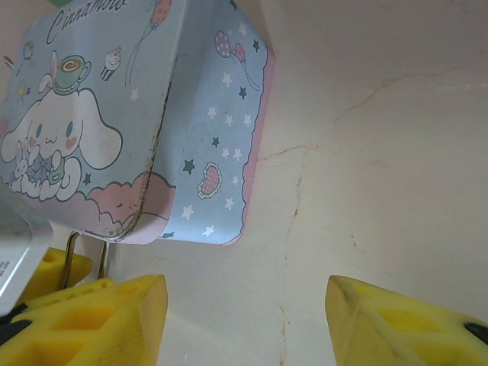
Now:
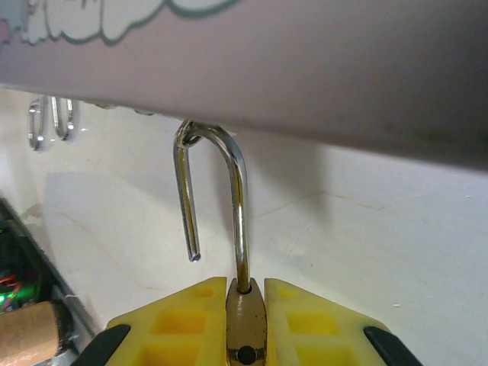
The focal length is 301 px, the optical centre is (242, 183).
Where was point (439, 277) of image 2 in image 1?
[192, 292]
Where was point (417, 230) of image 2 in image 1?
[186, 271]
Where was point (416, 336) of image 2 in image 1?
[185, 325]
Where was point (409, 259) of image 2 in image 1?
[183, 286]
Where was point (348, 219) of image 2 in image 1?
[163, 270]
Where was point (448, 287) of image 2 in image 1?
[195, 296]
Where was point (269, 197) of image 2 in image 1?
[133, 262]
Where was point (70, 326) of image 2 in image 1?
out of view
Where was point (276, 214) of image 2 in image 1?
[135, 271]
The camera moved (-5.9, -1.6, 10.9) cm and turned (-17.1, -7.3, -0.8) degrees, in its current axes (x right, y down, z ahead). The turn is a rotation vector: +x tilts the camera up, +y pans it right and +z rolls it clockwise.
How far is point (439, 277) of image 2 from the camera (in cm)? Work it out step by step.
In image 1: (192, 292)
Lens distortion: small
Corrected for the turn = (192, 292) rotated by (17.1, 7.3, 0.8) degrees = (232, 197)
Shift in x = 232 - 439 = -207 px
Pixels from centre = 232 - 242 = -10 px
Depth = (focal length · move right - pixels from centre · move ahead) / shift = (301 · (-5.9) - (-10) · 10.9) / (-207) = (-1775.9 - (-109)) / (-207) = -1666.9 / (-207) = 8.1 cm
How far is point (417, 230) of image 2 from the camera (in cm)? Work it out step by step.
In image 1: (186, 271)
Lens distortion: small
Corrected for the turn = (186, 271) rotated by (17.1, 7.3, 0.8) degrees = (226, 178)
Shift in x = 226 - 417 = -191 px
Pixels from centre = 226 - 242 = -16 px
Depth = (focal length · move right - pixels from centre · move ahead) / shift = (301 · (-5.9) - (-16) · 10.9) / (-191) = (-1775.9 - (-174.4)) / (-191) = -1601.5 / (-191) = 8.4 cm
